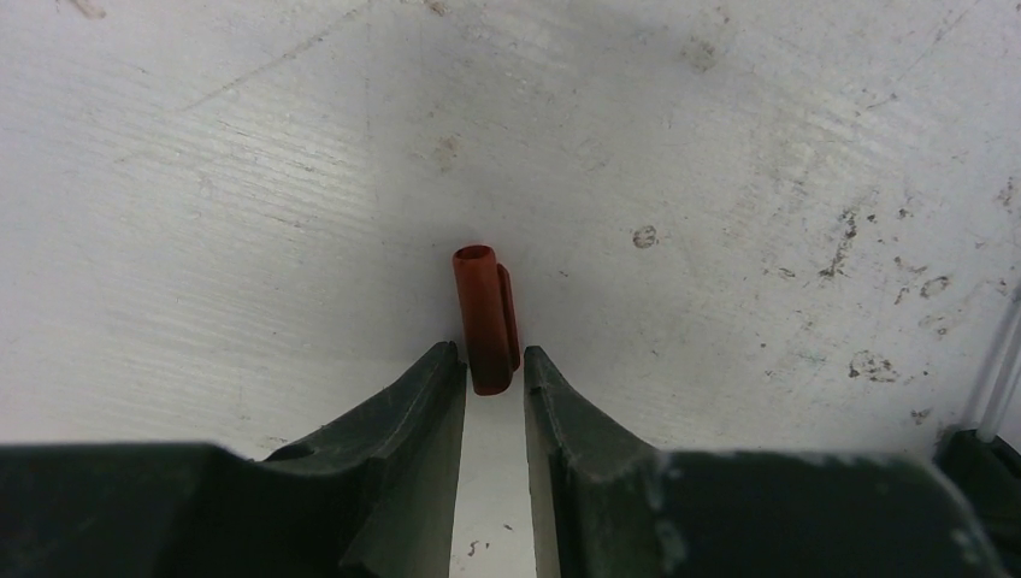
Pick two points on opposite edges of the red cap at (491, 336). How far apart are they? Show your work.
Actual size ≈ 4.3 cm
Edges: (477, 244), (500, 393)
Apparent size = sqrt((500 - 477)^2 + (393 - 244)^2) = 151 px
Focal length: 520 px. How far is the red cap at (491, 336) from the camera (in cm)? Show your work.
Distance from the camera = focal length * actual size / apparent size = 520 * 4.3 / 151 = 14.8 cm
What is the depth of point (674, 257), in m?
0.146
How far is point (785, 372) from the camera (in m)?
0.170
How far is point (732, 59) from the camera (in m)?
0.123
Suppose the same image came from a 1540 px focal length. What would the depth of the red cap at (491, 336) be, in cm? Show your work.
Distance from the camera = focal length * actual size / apparent size = 1540 * 4.3 / 151 = 43.9 cm
